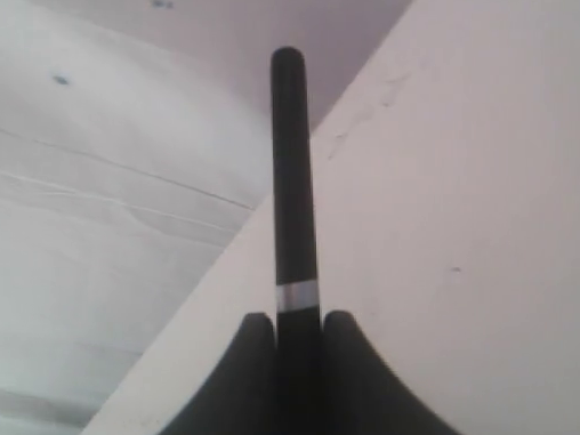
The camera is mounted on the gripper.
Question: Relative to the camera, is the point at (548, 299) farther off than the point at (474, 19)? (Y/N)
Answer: N

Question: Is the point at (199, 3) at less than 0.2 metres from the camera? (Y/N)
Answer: N

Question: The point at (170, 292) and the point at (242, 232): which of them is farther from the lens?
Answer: The point at (170, 292)

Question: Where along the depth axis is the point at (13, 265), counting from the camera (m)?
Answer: 0.633 metres

